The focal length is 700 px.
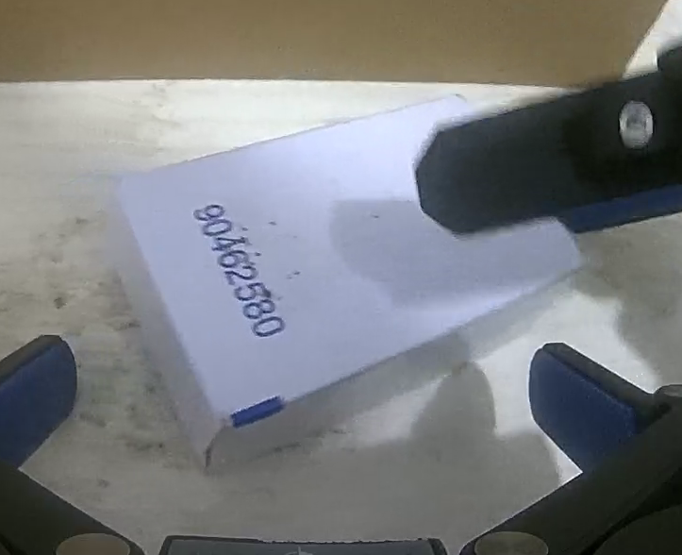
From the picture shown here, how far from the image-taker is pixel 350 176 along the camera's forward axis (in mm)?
168

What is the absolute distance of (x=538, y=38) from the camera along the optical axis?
24.3 centimetres

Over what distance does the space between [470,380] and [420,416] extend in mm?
18

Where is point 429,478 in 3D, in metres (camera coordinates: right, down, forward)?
(0.022, 0.050, 0.172)

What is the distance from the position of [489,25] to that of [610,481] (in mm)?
192

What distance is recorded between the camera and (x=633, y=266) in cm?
23.3

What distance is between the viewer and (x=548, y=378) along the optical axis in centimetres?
12.8

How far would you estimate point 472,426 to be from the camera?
7.13 inches

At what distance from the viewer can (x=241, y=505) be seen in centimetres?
15.8

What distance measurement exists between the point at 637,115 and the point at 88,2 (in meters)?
0.154

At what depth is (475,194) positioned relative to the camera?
0.137m

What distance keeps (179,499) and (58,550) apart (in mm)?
94

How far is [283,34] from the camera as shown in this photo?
216 mm

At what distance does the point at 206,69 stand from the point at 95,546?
0.184 metres

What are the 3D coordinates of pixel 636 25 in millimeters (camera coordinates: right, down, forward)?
(115, -93, 247)

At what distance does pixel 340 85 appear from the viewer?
0.240m

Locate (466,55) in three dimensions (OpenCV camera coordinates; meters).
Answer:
(0.045, -0.078, 0.244)
